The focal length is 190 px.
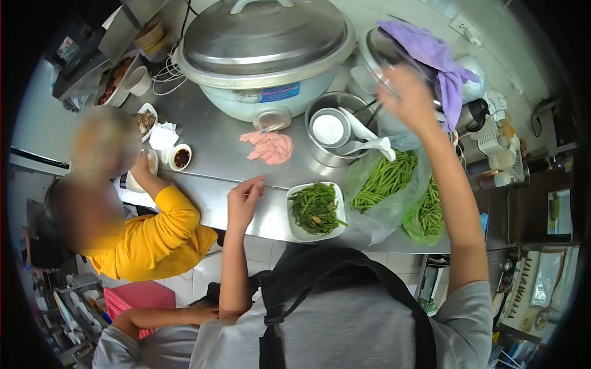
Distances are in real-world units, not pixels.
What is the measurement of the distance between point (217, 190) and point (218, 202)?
0.120 feet

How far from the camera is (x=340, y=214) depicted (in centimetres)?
50.1

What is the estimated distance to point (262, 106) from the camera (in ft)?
1.35

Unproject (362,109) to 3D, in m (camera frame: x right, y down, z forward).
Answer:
(0.182, -0.234, 0.471)

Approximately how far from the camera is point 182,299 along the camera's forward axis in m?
1.22

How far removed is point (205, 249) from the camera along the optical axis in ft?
2.46

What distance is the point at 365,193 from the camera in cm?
47.8

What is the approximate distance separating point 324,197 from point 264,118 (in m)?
0.26

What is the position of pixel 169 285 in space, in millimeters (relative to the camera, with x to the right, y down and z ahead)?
(-1086, 785, 1197)

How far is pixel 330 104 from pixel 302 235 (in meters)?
0.40

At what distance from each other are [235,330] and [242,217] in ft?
0.72

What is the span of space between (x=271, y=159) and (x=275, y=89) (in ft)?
0.74

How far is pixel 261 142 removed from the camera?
531 mm

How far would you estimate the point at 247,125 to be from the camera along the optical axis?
0.56 m

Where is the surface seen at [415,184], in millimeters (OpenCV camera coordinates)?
(327, -24, 448)

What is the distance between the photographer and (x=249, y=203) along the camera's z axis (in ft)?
1.24

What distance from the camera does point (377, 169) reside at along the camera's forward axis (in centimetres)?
45.7
